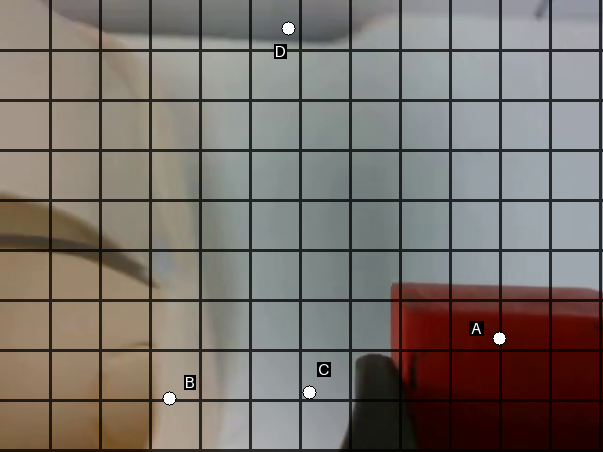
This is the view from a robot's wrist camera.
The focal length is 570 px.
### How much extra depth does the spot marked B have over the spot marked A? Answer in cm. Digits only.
14.2

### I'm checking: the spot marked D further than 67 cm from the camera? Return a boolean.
false

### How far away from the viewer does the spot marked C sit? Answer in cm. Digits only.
37.9

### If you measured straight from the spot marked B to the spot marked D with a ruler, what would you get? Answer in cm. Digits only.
34.3

